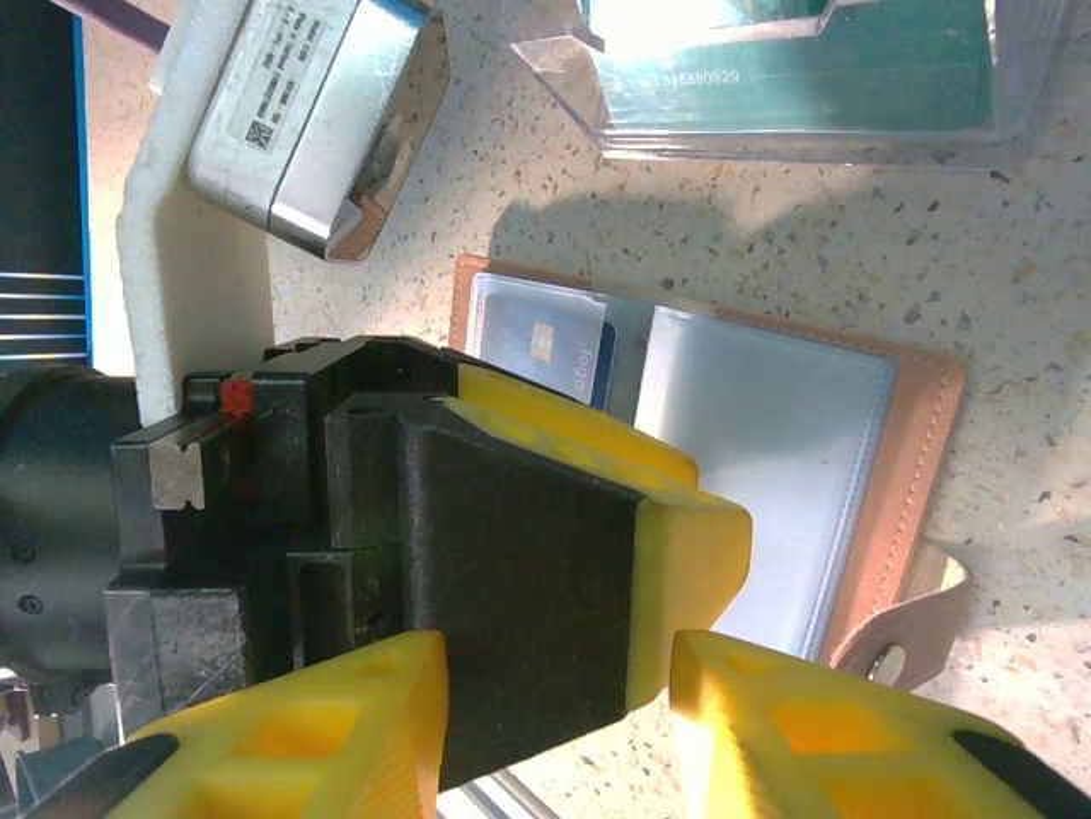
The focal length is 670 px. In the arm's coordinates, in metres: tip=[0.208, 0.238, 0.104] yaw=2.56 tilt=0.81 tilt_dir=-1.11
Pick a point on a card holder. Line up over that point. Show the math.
Card holder: at (914, 579)
Where the gripper would land: (576, 655)
Error right in the image ≈ 0.024 m
Error up in the image ≈ -0.005 m (measured parallel to the ground, though from here the point appears above the landing spot)
Image right, in the arm's axes = (cos(yaw), sin(yaw)) = (cos(2.56), sin(2.56)) = (-0.836, 0.549)
Image up, in the arm's axes = (-sin(yaw), cos(yaw)) = (-0.549, -0.836)
Move = error right × image right + error up × image up = 0.024 × (-0.836, 0.549) + (-0.005) × (-0.549, -0.836) = (-0.017, 0.017) m
Goal = tip + move = (0.208, 0.238) + (-0.017, 0.017) = (0.191, 0.255) m
Length of the move = √((-0.017)² + 0.017²) = 0.024 m
Lined up to begin with (within 0.02 m)? 0.024 ≥ 0.02, so no
